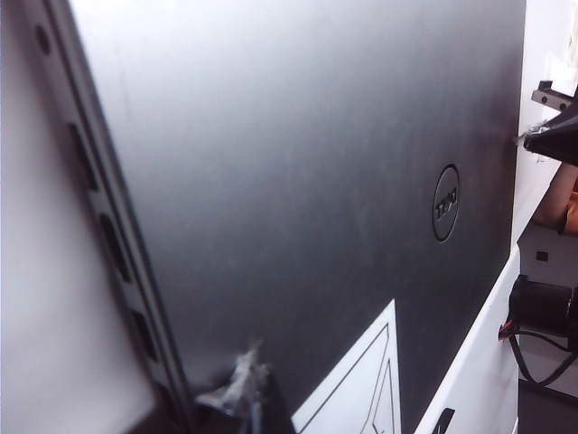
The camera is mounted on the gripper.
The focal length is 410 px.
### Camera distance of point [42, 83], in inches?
It's about 3 in away.

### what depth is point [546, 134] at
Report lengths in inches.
It's about 11 in away.

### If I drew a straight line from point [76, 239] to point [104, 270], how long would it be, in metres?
roughly 0.01 m

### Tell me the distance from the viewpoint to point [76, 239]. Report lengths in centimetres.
Its depth is about 8 cm.

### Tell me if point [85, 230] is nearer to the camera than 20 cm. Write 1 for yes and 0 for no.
1

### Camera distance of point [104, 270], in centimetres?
I'd estimate 9 cm.

